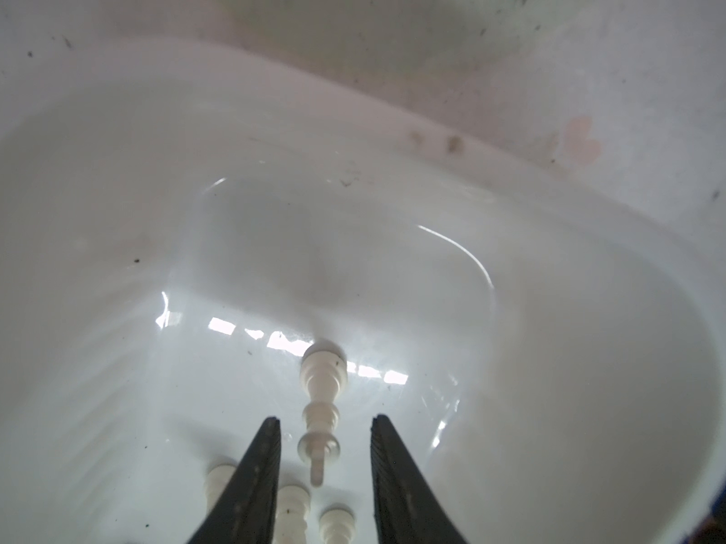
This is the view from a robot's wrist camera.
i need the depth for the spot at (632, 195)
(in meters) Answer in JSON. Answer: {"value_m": 0.126}
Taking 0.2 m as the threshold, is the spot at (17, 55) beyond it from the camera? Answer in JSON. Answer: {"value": false}
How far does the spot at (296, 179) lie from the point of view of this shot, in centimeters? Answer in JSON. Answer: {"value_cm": 10.6}
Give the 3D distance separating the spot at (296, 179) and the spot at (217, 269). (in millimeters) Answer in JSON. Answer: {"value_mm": 45}
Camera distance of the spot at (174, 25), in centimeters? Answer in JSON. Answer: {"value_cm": 9.3}
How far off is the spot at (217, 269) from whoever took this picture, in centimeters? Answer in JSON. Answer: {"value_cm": 11.4}
